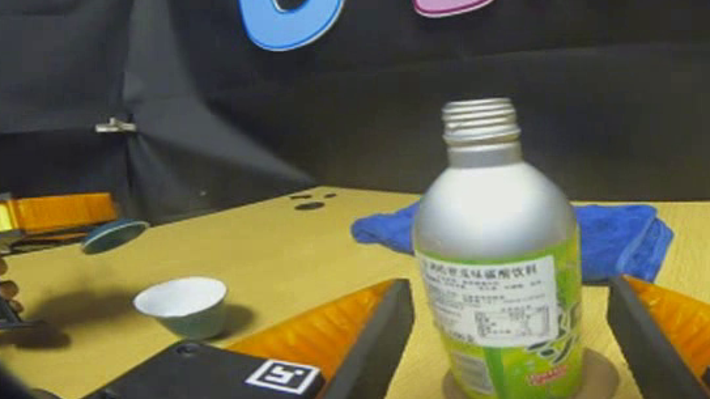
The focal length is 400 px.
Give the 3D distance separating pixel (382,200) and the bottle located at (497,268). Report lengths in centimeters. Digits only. 50.8
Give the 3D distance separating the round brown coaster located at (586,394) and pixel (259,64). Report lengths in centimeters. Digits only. 75.2
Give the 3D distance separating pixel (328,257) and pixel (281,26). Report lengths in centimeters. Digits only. 43.5
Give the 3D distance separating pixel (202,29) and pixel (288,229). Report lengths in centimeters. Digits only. 46.7
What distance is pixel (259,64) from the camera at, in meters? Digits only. 0.712
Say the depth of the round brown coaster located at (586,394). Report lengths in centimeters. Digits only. 17.4
